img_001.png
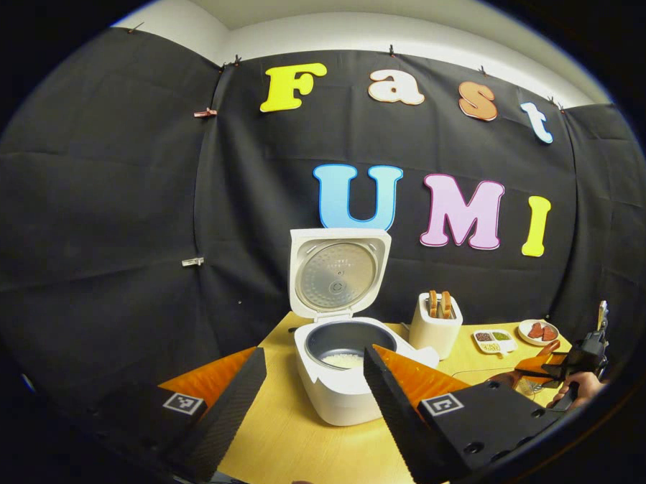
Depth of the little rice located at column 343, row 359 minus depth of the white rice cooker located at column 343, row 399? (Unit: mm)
240 mm
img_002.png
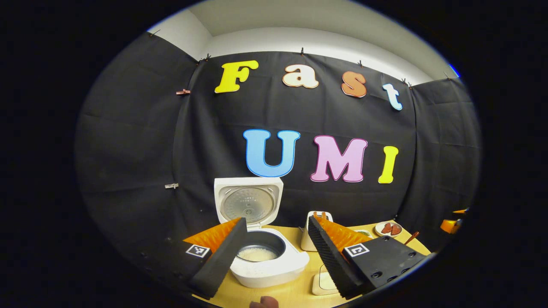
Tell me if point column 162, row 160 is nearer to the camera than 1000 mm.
yes
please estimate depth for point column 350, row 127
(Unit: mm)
743 mm
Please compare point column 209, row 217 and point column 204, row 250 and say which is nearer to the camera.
point column 204, row 250
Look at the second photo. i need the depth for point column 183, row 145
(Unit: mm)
783 mm
